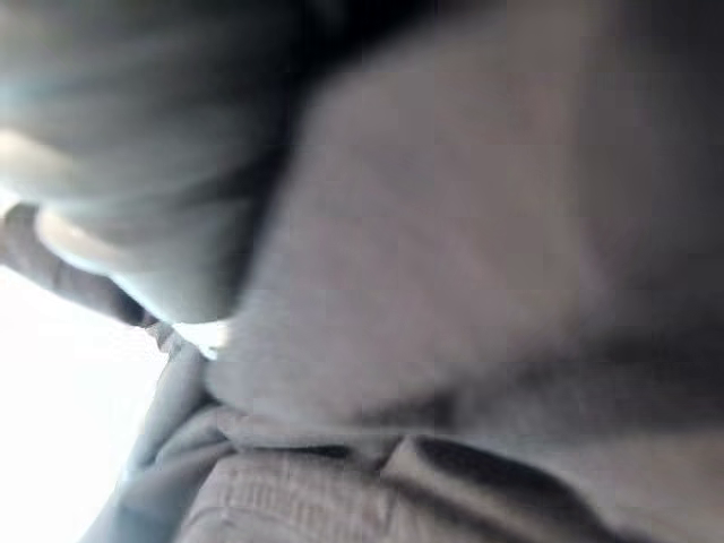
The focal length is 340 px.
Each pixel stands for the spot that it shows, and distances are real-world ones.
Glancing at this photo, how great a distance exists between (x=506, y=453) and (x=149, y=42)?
112 millimetres

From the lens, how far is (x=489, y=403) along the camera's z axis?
0.07 meters

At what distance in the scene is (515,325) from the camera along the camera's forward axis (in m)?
0.08

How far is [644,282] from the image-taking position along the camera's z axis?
0.08m

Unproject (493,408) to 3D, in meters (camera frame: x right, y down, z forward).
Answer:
(0.030, 0.026, 0.072)

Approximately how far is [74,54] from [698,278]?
137 millimetres

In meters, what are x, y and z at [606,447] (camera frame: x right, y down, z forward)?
(0.047, 0.030, 0.063)

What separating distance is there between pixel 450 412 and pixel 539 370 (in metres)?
0.02

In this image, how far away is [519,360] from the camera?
67 millimetres

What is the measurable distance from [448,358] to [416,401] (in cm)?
1.6

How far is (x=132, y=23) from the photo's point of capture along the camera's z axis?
0.06 m

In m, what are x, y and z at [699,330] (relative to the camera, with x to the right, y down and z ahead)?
(0.070, 0.009, 0.068)

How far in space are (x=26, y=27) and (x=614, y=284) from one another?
0.13m

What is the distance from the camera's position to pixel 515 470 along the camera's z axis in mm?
80

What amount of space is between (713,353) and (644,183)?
3.6 centimetres

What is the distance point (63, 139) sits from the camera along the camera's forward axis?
0.08 metres

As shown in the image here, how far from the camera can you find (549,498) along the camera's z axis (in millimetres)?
75

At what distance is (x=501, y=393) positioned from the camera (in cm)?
7.1
